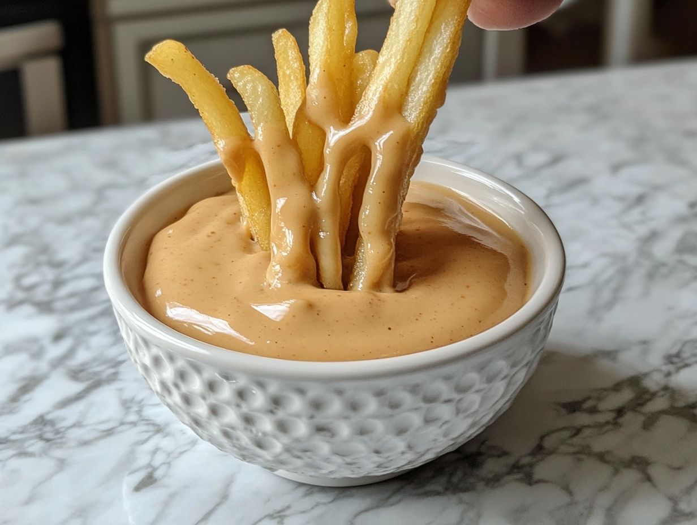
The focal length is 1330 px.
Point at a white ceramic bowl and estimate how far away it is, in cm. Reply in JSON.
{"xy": [337, 394], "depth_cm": 31.1}
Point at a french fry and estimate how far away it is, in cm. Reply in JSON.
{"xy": [279, 180], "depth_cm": 34.4}
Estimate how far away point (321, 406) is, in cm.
31.3
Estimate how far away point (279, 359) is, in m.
0.313
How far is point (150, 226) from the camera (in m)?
0.381
